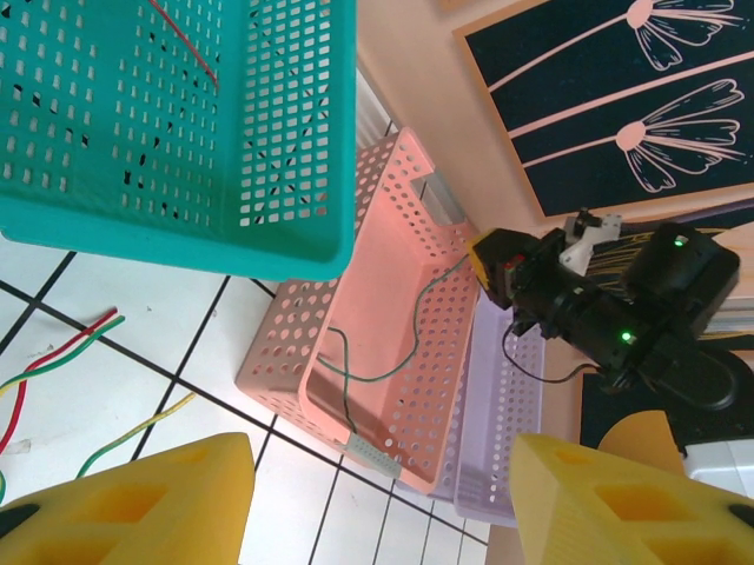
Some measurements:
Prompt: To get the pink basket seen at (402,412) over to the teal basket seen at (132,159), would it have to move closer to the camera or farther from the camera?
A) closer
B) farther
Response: A

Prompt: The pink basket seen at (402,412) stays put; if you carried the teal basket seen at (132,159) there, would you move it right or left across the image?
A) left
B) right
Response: B

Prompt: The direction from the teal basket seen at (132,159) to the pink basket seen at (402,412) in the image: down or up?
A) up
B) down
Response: B

